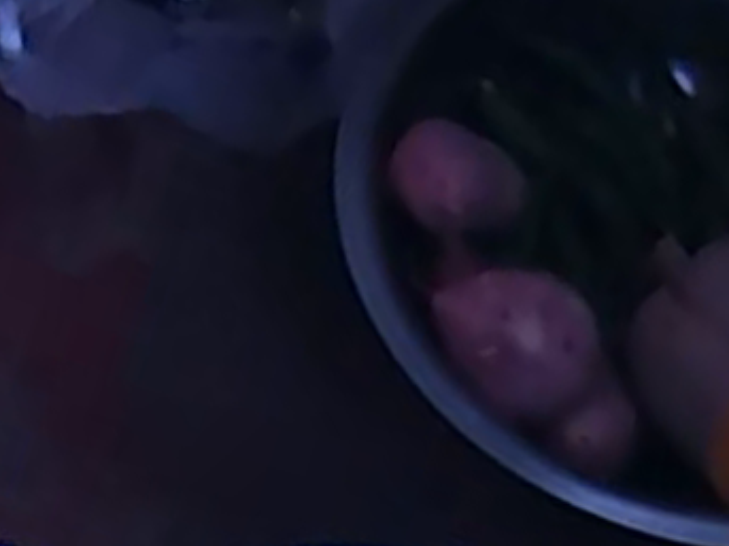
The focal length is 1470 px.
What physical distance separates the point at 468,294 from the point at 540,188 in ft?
0.436

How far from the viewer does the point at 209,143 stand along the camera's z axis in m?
0.756

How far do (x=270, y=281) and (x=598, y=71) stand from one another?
0.699 ft

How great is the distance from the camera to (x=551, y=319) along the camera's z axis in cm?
62.2

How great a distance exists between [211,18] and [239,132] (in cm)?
11.3

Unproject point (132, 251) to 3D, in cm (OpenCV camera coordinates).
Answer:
(-12.4, -1.1, 79.0)

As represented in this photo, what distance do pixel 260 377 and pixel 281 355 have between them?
1.6cm

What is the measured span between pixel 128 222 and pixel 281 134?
97mm

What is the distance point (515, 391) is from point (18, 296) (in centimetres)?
30.1

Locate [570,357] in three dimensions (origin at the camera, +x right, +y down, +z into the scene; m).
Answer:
(0.089, 0.037, 0.636)

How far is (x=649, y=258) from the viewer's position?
29.38 inches

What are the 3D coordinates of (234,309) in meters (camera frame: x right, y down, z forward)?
(-0.068, 0.019, 0.774)

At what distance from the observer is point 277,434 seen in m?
0.765

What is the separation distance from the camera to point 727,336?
0.622 metres

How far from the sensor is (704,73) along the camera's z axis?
2.628 feet

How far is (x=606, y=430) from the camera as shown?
67.0 cm

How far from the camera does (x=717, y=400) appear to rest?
619 mm

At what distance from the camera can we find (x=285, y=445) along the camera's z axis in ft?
2.510
